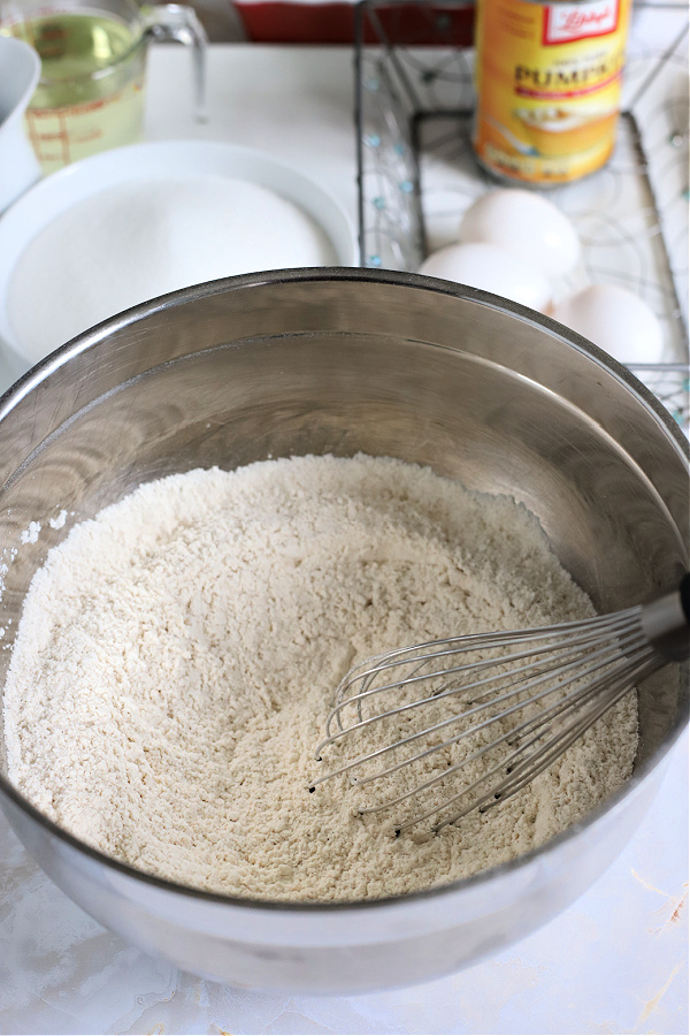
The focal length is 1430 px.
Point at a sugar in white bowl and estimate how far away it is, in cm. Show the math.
Position in the image: (151, 251)
Endpoints: (10, 292), (300, 210)
Size in the image = sqrt((300 - 10)**2 + (292 - 210)**2) = 301 px
Real size ~ 13.9 cm
Depth = focal length * real size / size in the image = 1430 * 13.9 / 301 = 66.0 cm
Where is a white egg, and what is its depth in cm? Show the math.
Position in the image: (490, 272)
Endpoints: (430, 254), (550, 290)
Size in the image = sqrt((550 - 430)**2 + (290 - 254)**2) = 125 px
Real size ~ 5.7 cm
Depth = focal length * real size / size in the image = 1430 * 5.7 / 125 = 65.2 cm
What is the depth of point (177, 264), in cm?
64.1
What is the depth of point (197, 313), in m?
0.560
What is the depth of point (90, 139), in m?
0.728
